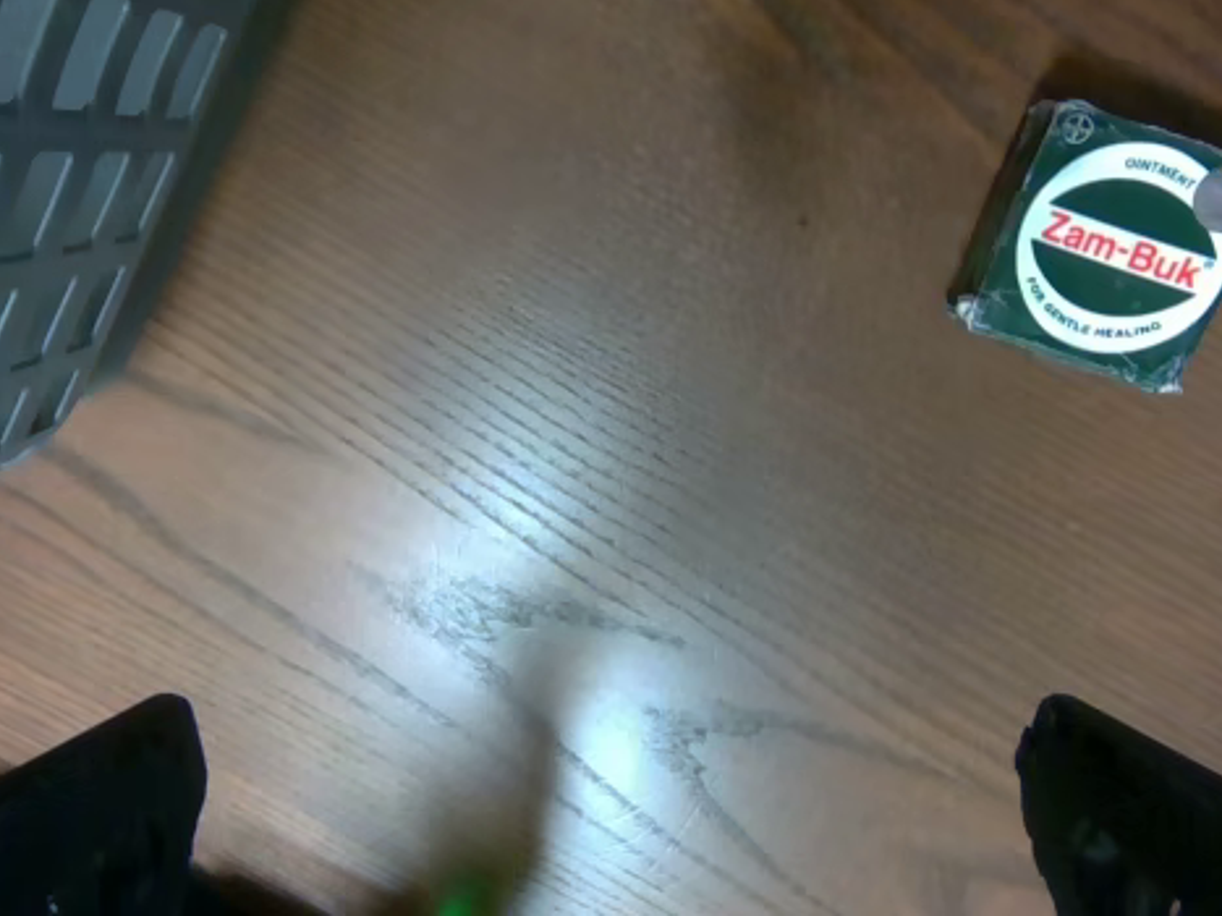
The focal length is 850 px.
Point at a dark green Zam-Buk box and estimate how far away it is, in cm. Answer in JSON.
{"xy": [1129, 210], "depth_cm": 22.6}
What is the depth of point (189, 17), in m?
0.204
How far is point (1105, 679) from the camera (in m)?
0.286
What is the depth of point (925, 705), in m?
0.297
